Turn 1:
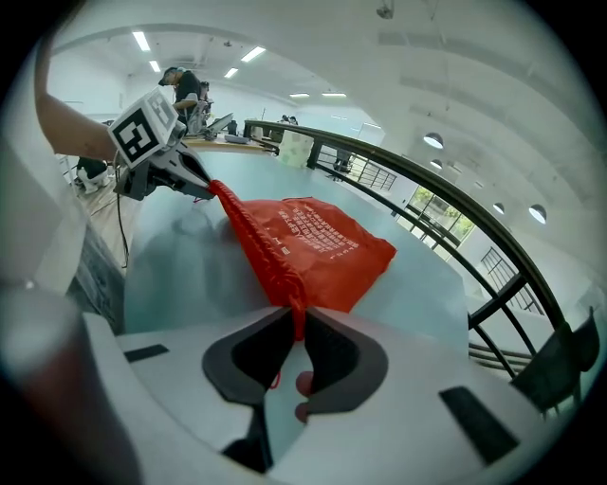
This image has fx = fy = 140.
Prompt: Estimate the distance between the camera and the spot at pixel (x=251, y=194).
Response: 352 mm

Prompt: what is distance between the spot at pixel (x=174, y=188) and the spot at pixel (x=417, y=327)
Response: 452 mm

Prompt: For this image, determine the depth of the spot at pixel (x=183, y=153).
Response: 181 mm

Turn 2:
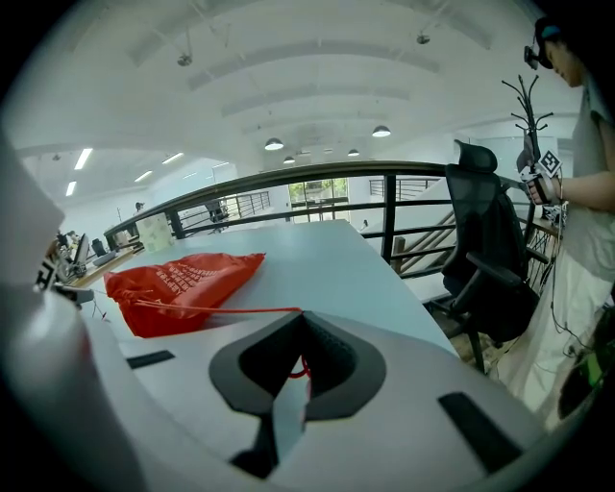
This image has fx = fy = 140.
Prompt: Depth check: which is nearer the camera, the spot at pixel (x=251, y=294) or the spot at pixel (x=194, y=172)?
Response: The spot at pixel (x=251, y=294)

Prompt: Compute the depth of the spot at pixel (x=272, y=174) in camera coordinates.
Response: 690 mm

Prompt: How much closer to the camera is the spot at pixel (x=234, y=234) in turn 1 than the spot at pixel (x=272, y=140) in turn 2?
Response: 3163 mm

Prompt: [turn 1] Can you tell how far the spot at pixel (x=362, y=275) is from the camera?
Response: 207 mm

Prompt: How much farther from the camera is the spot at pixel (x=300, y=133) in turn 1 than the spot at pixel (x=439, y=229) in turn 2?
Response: 195 mm

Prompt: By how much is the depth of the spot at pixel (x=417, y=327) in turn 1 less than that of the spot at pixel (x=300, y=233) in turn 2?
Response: 350 mm

